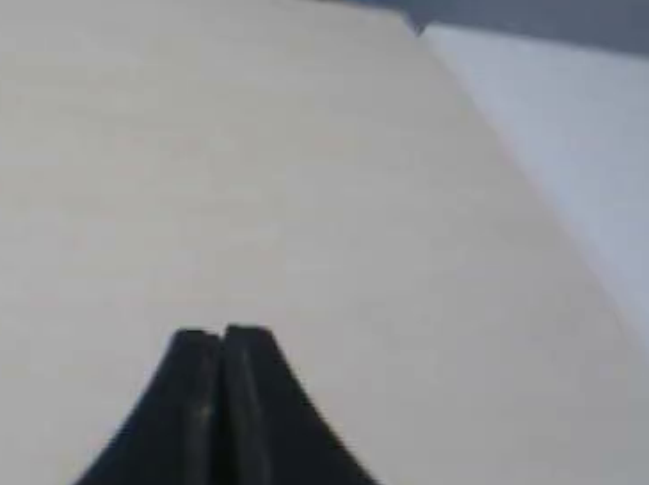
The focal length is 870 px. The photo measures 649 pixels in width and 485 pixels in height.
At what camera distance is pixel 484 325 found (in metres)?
0.452

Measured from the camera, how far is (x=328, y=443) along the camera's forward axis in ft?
0.294

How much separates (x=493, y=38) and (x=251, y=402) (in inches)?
27.84

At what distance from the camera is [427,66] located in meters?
0.670

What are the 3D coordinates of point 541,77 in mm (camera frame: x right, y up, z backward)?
(173, 134, -722)

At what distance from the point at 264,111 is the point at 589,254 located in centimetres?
20.9

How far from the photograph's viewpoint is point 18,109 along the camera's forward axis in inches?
17.85

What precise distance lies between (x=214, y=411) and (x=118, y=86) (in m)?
0.438

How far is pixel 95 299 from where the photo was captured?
371mm

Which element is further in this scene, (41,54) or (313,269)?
(41,54)

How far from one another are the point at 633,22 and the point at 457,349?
76.4cm

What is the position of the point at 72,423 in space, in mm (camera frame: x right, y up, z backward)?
(-93, -66, -322)

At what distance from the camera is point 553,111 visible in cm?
68.0

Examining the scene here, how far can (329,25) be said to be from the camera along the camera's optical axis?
670 mm

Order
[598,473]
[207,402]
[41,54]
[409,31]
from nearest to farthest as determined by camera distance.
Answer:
[207,402] < [598,473] < [41,54] < [409,31]

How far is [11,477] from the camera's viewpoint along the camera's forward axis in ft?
0.977

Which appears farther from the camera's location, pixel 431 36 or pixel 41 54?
pixel 431 36

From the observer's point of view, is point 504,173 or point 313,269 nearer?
point 313,269

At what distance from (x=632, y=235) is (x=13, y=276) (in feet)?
1.247

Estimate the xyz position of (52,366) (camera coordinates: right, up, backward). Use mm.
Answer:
(-105, -48, -337)

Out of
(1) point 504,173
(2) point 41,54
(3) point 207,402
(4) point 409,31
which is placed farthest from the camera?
(4) point 409,31

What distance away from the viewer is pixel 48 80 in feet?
1.592
